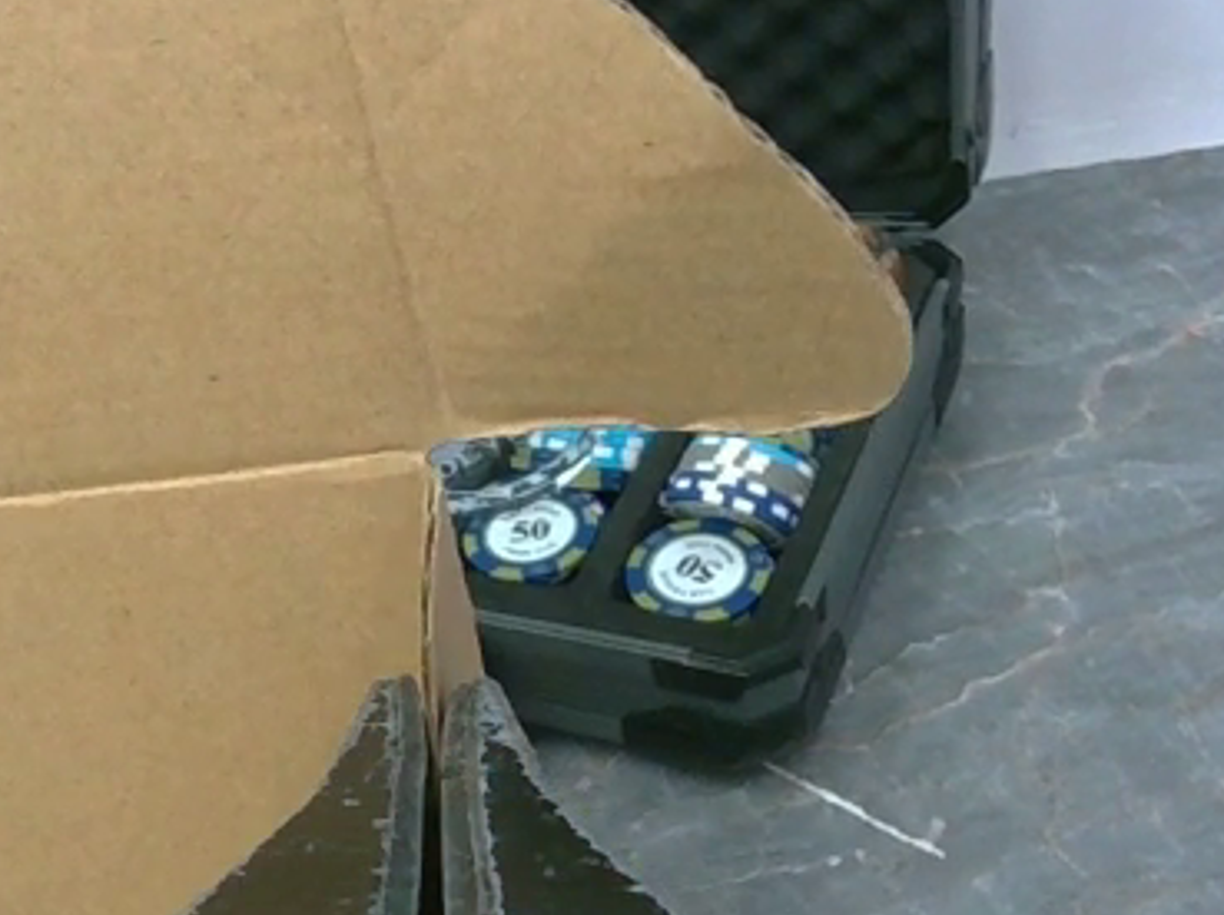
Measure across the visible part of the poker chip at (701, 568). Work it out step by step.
Actual size ≈ 3.9 cm
Endpoints: (632, 555), (769, 582)
Size in the image = √((769 − 632)² + (582 − 555)²) = 140 px
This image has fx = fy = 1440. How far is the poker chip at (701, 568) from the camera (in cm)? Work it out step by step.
Distance = focal length × actual size / size in the image = 1440 × 3.9 / 140 = 40.1 cm
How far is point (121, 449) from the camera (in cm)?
16.5
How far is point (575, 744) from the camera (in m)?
0.431
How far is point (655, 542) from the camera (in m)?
0.410
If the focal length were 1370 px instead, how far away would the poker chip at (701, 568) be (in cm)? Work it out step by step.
Distance = focal length × actual size / size in the image = 1370 × 3.9 / 140 = 38.2 cm
